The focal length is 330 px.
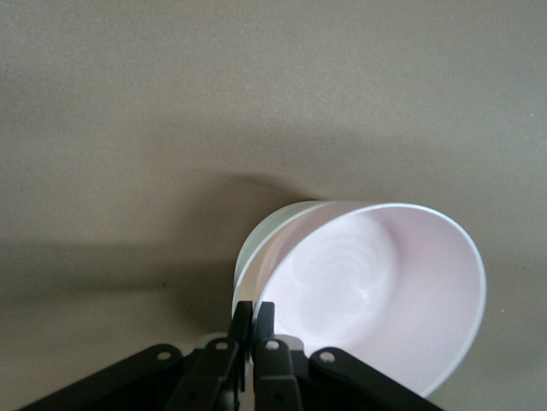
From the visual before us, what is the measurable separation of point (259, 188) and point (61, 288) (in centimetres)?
12.5

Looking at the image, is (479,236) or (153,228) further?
(479,236)

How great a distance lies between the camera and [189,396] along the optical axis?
8.8cm

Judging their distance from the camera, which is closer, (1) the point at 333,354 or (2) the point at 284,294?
(1) the point at 333,354

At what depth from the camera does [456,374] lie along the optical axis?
0.326m

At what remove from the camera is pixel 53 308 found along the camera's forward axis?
18.4cm

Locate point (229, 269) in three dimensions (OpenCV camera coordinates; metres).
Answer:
(-0.030, 0.039, 0.213)

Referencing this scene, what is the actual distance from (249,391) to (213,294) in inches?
3.34

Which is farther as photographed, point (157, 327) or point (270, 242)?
point (157, 327)

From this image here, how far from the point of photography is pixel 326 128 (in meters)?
0.207

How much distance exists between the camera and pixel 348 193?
8.89 inches

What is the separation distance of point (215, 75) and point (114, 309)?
0.147m

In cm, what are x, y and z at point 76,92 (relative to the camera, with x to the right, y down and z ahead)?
(-9.6, -5.6, 15.8)

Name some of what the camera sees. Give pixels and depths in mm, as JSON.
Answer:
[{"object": "plain white glossy bowl", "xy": [266, 240], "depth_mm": 173}]

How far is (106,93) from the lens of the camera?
162 mm

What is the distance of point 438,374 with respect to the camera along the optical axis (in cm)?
17.2

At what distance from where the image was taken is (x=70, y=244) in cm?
17.7

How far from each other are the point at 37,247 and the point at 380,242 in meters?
0.192
